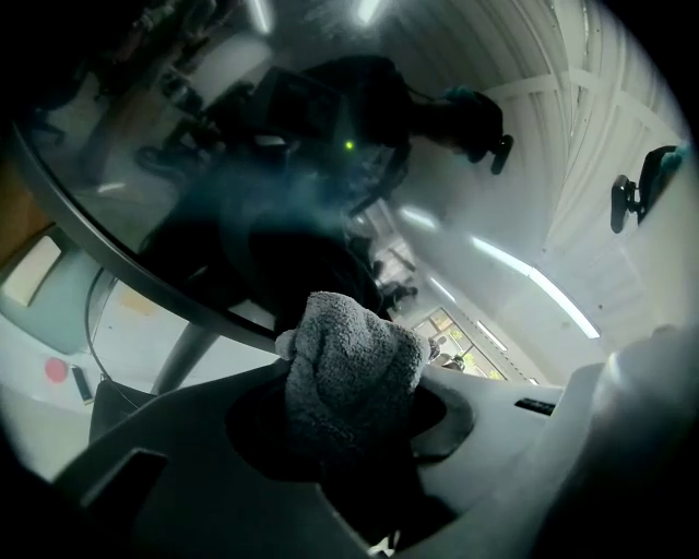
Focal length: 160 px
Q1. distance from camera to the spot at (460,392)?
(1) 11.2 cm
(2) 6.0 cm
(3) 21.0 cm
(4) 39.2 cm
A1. 2

